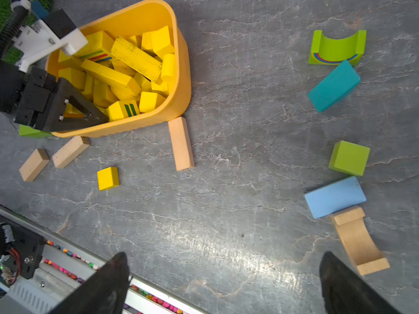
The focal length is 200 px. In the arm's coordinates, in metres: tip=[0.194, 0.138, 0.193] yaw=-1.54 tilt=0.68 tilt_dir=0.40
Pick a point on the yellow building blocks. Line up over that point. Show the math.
Yellow building blocks: at (121, 78)
Going straight down, the gripper lands at: (260, 215)
Offset right in the image ≈ -0.197 m
Offset up in the image ≈ 0.184 m
Image right, in the arm's axes = (cos(yaw), sin(yaw)) = (cos(-1.54), sin(-1.54)) = (0.031, -1.000)
Image up, in the arm's axes = (-sin(yaw), cos(yaw)) = (1.000, 0.031)
Move = offset right × image right + offset up × image up = -0.197 × (0.031, -1.000) + 0.184 × (1.000, 0.031) = (0.178, 0.203) m
Goal = tip + move = (0.194, 0.138) + (0.178, 0.203) = (0.372, 0.341) m
Distance to move = √(0.178² + 0.203²) = 0.270 m
Lined up to begin with (within 0.02 m)? 0.270 ≥ 0.02, so no
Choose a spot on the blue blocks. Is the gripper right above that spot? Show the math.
Blue blocks: at (335, 196)
Going straight down, the gripper lands at: (260, 215)
Offset right in the image ≈ 0.089 m
Offset up in the image ≈ 0.026 m
Image right, in the arm's axes = (cos(yaw), sin(yaw)) = (cos(-1.54), sin(-1.54)) = (0.031, -1.000)
Image up, in the arm's axes = (-sin(yaw), cos(yaw)) = (1.000, 0.031)
Move = offset right × image right + offset up × image up = 0.089 × (0.031, -1.000) + 0.026 × (1.000, 0.031) = (0.029, -0.088) m
Goal = tip + move = (0.194, 0.138) + (0.029, -0.088) = (0.223, 0.050) m
Distance to move = √(0.029² + (-0.088)²) = 0.093 m
Lined up (within 0.02 m)? 0.093 ≥ 0.02, so no
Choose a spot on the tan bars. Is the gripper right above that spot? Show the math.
Tan bars: at (181, 143)
Going straight down, the gripper lands at: (260, 215)
Offset right in the image ≈ -0.113 m
Offset up in the image ≈ 0.097 m
Image right, in the arm's axes = (cos(yaw), sin(yaw)) = (cos(-1.54), sin(-1.54)) = (0.031, -1.000)
Image up, in the arm's axes = (-sin(yaw), cos(yaw)) = (1.000, 0.031)
Move = offset right × image right + offset up × image up = -0.113 × (0.031, -1.000) + 0.097 × (1.000, 0.031) = (0.093, 0.116) m
Goal = tip + move = (0.194, 0.138) + (0.093, 0.116) = (0.287, 0.254) m
Distance to move = √(0.093² + 0.116²) = 0.149 m
Lined up (within 0.02 m)? 0.149 ≥ 0.02, so no
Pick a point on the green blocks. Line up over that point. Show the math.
Green blocks: at (350, 158)
Going straight down, the gripper lands at: (260, 215)
Offset right in the image ≈ 0.103 m
Offset up in the image ≈ 0.066 m
Image right, in the arm's axes = (cos(yaw), sin(yaw)) = (cos(-1.54), sin(-1.54)) = (0.031, -1.000)
Image up, in the arm's axes = (-sin(yaw), cos(yaw)) = (1.000, 0.031)
Move = offset right × image right + offset up × image up = 0.103 × (0.031, -1.000) + 0.066 × (1.000, 0.031) = (0.069, -0.101) m
Goal = tip + move = (0.194, 0.138) + (0.069, -0.101) = (0.263, 0.037) m
Distance to move = √(0.069² + (-0.101)²) = 0.122 m
Lined up to begin with (within 0.02 m)? 0.122 ≥ 0.02, so no
